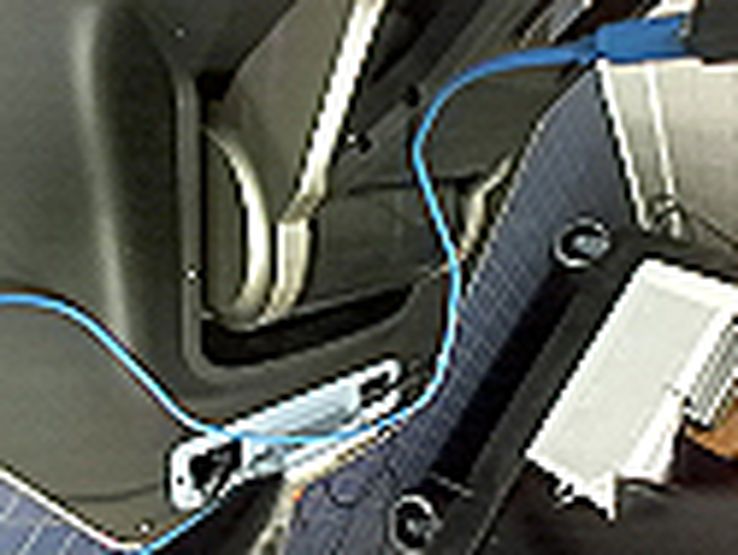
- nearer item, point (681, 197) vs point (333, 44): point (333, 44)
- closer to viewer point (522, 256) vs point (404, 262): point (404, 262)
- more remote of point (658, 304) and point (2, 256): point (658, 304)
- point (174, 498) camera range: 35 cm
- point (333, 44) distance from point (174, 498): 31 cm
